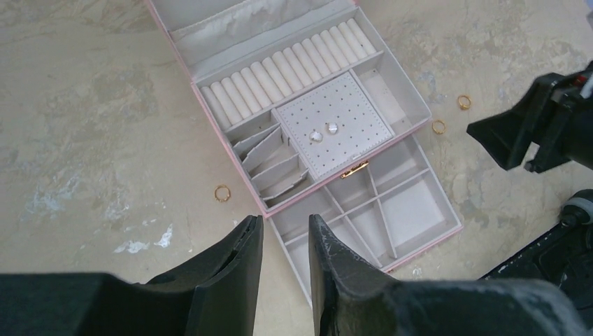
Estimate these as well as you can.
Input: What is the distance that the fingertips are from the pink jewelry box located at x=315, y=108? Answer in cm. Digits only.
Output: 22.2
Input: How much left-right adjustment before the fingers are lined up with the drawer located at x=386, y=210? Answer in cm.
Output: right: 12.1
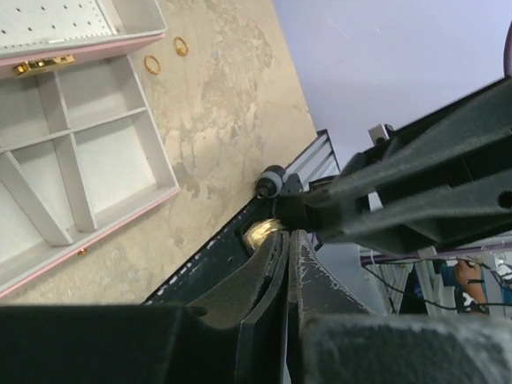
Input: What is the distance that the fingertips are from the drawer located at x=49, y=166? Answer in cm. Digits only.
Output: 24.4
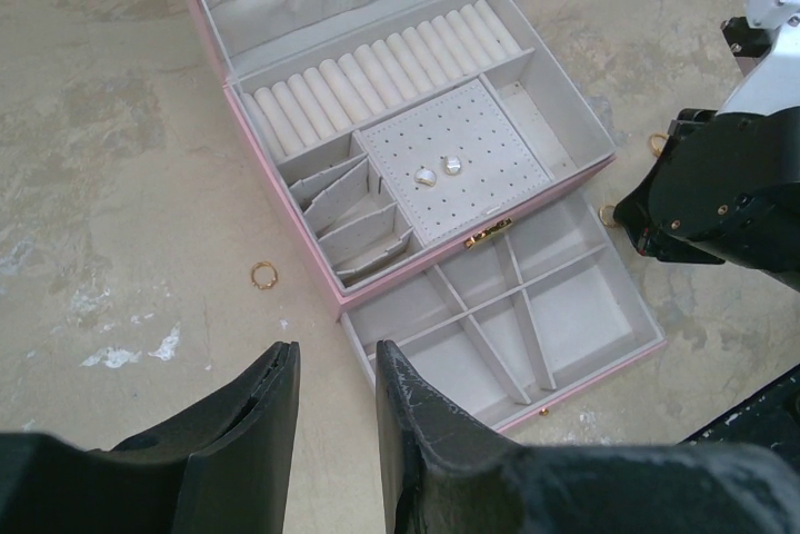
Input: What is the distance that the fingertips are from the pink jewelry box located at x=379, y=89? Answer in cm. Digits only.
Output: 25.6
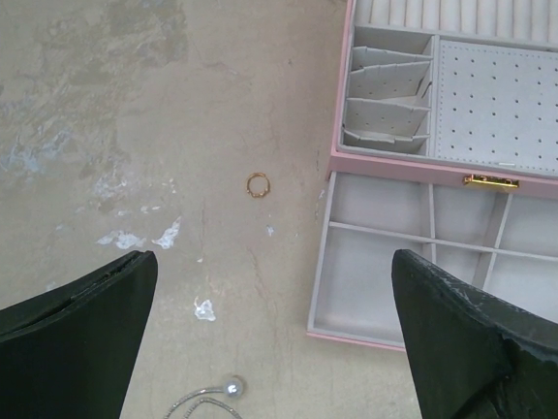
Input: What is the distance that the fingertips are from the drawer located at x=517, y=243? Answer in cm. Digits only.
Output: 27.4
